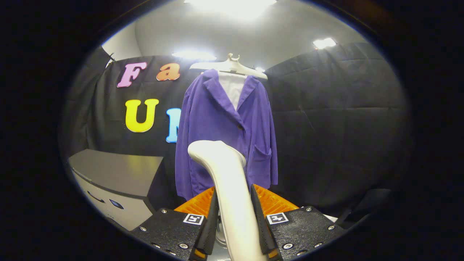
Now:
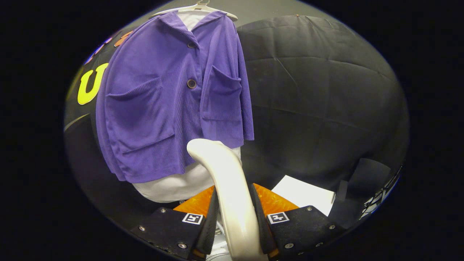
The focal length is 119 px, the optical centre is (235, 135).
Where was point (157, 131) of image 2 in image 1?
hidden
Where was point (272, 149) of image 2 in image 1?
[295, 187]
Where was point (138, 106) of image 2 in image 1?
hidden
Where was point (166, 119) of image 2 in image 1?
hidden
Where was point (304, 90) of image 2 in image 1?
[323, 140]
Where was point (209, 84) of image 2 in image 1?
[251, 156]
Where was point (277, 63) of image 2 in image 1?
[303, 116]
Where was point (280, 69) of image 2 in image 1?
[306, 122]
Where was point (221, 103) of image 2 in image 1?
[258, 166]
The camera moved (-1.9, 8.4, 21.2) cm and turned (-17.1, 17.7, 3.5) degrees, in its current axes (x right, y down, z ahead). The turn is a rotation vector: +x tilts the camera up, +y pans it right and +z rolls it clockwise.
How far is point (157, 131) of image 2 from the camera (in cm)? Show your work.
Same point in image 1: hidden, so can't triangulate
Depth by eye ≈ 21.2 cm
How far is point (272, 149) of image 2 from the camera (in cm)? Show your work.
Same point in image 1: (295, 187)
Lens distortion: too large to triangulate
Depth by eye ≈ 73.7 cm
